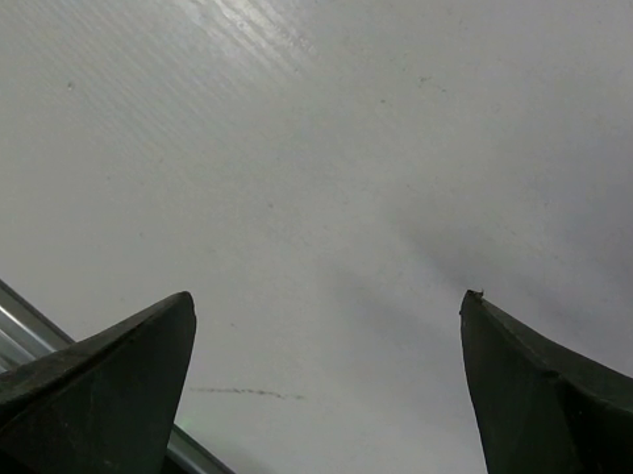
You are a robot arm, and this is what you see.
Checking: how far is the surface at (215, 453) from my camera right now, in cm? That's 31.9 centimetres.
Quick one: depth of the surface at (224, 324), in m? I'd say 0.276 metres.
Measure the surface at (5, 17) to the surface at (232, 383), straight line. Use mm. Approximately 211 millimetres.
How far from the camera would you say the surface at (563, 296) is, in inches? I'd estimate 8.4 inches.
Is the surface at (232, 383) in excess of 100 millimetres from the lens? yep
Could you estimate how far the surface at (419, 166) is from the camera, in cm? It's about 21.1 centimetres away.
